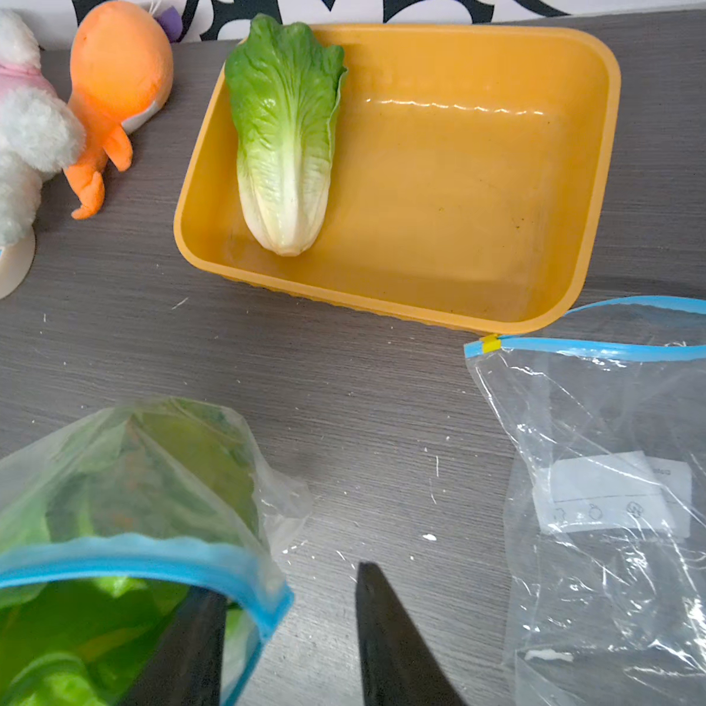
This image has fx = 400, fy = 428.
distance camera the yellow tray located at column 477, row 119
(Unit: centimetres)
About 38.4 centimetres from the camera.

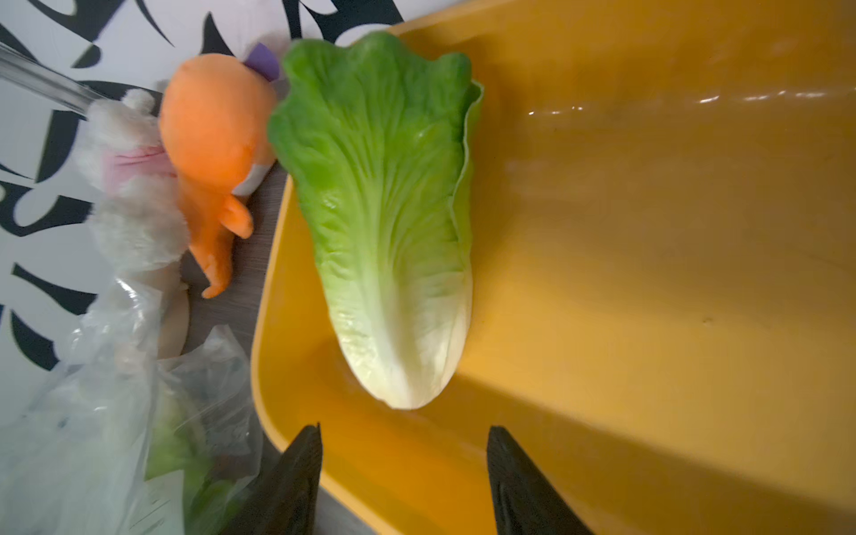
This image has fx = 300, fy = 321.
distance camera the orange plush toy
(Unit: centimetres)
About 25.0 centimetres from the camera.

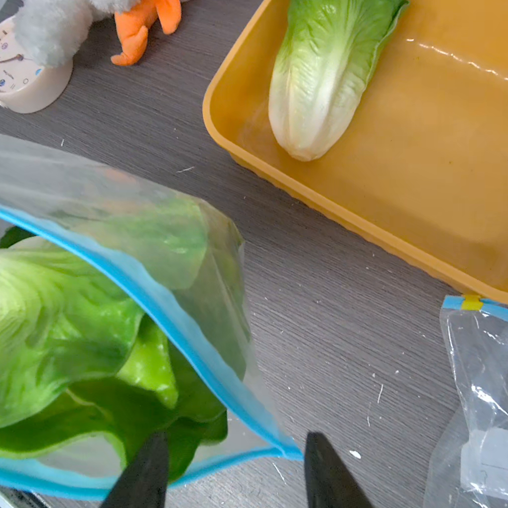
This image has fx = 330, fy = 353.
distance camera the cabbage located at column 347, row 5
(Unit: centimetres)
About 28.2 centimetres from the camera.

